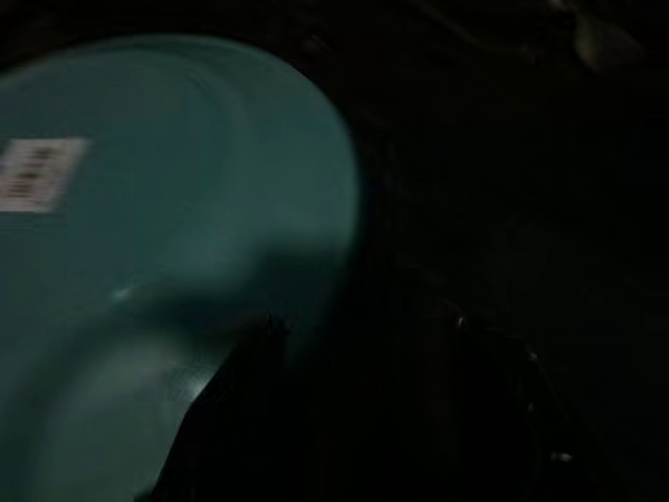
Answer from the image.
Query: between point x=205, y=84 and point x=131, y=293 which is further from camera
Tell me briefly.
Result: Of point x=205, y=84 and point x=131, y=293, the more remote from the camera is point x=205, y=84.
